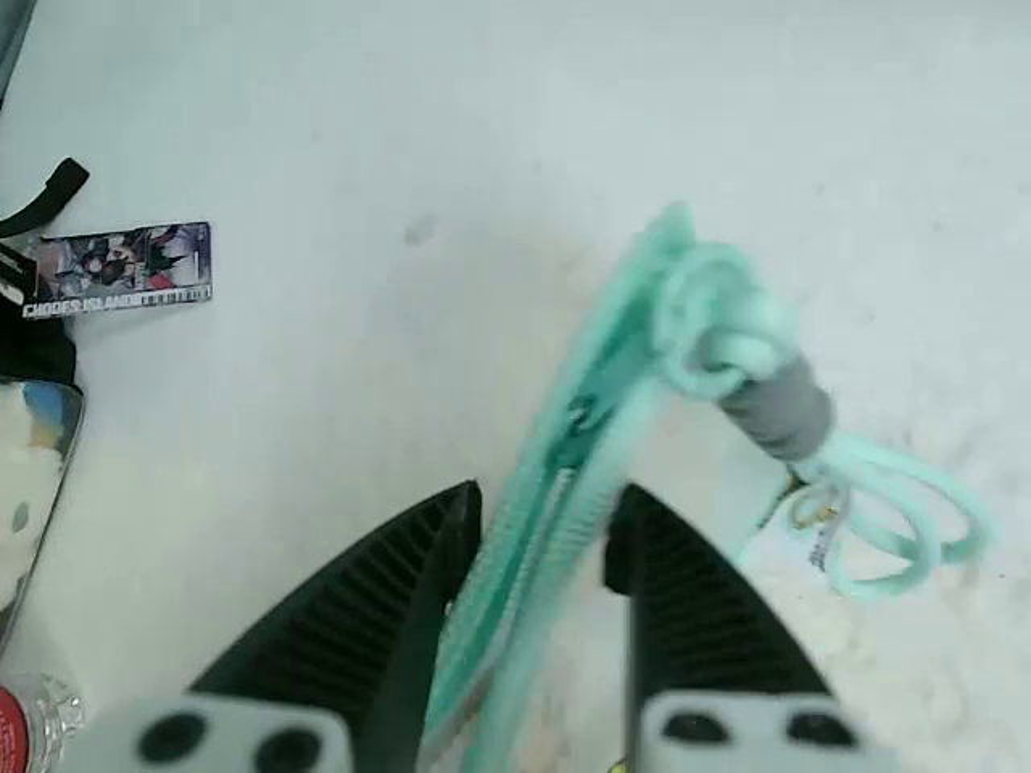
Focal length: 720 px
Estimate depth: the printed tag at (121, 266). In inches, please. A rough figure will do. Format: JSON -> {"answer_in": 16}
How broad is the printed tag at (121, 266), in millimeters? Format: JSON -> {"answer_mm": 46}
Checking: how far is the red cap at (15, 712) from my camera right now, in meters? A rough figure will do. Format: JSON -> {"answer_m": 0.33}
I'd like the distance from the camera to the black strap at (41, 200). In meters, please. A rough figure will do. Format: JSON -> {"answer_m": 0.45}
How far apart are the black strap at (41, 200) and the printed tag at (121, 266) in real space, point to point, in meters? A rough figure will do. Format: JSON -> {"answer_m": 0.10}
